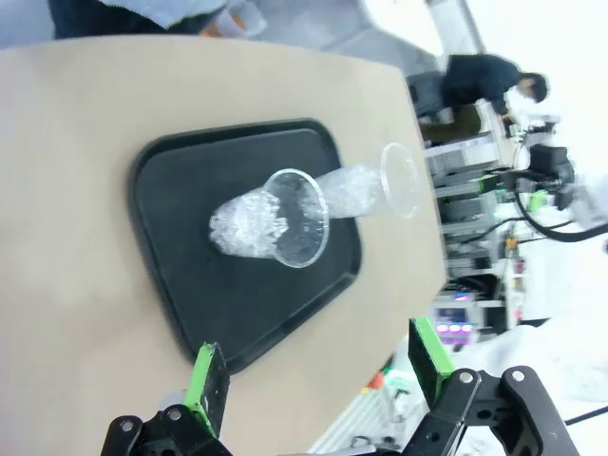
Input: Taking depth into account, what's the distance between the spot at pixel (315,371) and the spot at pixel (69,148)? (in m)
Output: 0.435 metres
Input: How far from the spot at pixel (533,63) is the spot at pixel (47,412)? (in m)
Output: 4.098 metres
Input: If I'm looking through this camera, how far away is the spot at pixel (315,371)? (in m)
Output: 0.493 metres
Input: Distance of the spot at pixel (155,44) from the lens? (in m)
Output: 0.310 metres
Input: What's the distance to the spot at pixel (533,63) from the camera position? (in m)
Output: 2.676 metres
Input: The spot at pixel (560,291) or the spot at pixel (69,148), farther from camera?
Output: The spot at pixel (560,291)
